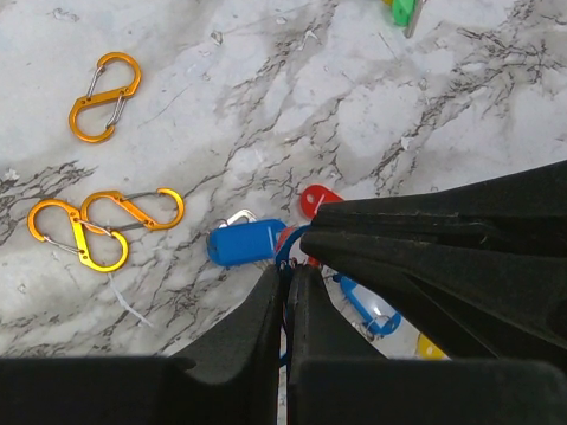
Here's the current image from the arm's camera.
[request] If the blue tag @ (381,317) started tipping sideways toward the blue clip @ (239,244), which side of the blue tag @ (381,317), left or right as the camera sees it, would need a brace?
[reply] left
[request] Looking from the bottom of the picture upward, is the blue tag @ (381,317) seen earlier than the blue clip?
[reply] yes
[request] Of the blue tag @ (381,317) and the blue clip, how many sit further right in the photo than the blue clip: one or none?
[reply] one
